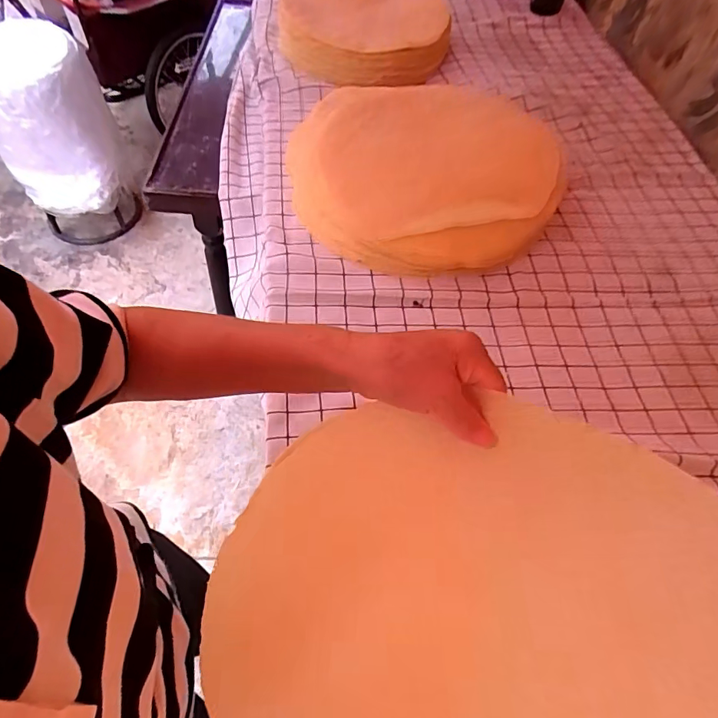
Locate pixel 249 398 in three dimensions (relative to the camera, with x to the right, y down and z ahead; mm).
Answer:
(-344, 124, 1334)

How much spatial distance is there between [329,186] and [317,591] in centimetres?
59.8

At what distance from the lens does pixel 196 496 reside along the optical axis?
121.4cm

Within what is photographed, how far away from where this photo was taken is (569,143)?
0.911 metres

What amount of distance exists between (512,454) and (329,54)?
937mm

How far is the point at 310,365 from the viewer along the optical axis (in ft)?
0.969

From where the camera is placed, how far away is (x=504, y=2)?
121.0cm

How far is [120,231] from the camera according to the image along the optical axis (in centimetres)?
174.2

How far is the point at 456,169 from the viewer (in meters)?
0.733

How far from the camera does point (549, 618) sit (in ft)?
0.949

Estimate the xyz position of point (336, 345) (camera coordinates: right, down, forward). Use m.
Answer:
(-0.017, -0.008, 0.292)

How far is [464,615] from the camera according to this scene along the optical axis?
30.6 cm

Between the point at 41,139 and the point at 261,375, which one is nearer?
the point at 261,375

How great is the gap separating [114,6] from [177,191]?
1.323 metres

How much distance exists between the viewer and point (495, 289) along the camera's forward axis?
2.278 feet

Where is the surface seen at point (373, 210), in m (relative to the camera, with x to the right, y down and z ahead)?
(0.013, -0.212, 0.678)

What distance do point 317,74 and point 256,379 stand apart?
0.889m

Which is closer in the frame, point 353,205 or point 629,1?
point 353,205

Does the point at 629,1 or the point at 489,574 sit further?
the point at 629,1

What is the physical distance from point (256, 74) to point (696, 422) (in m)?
0.998

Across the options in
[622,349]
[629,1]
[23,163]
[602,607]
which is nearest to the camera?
[602,607]

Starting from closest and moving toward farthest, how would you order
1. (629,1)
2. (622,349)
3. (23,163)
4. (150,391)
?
(150,391), (622,349), (629,1), (23,163)

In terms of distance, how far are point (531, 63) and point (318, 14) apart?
17.86 inches
